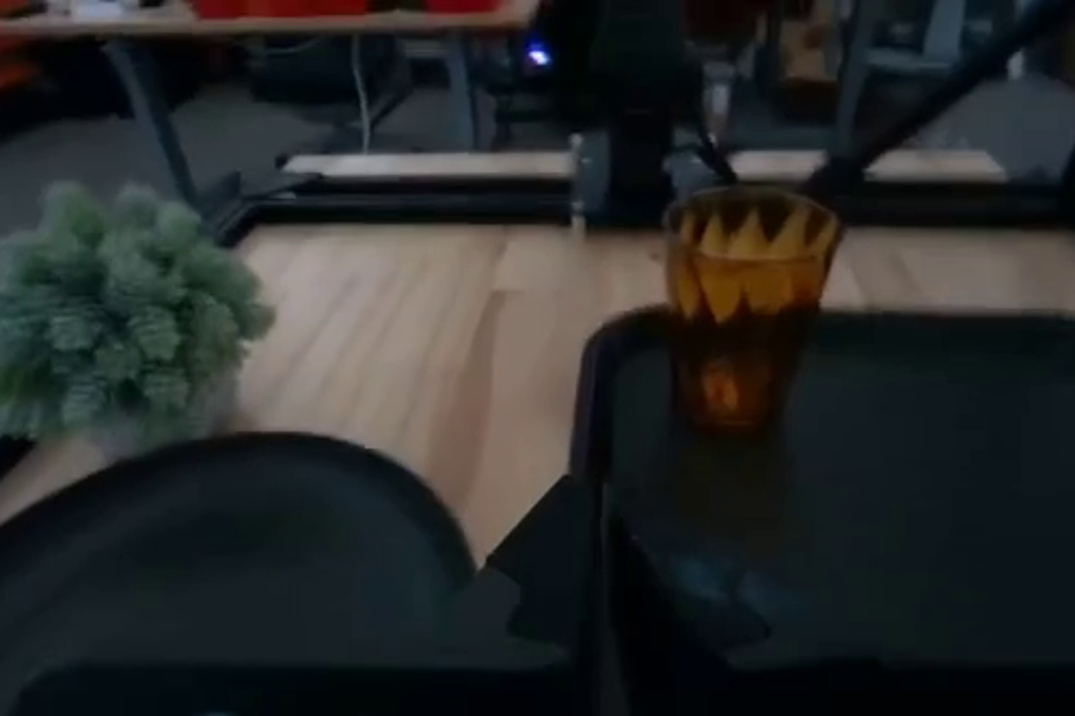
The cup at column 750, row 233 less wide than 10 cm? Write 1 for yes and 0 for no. 1
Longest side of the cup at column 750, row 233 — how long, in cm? 13.6
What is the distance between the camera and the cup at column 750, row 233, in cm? 38.5
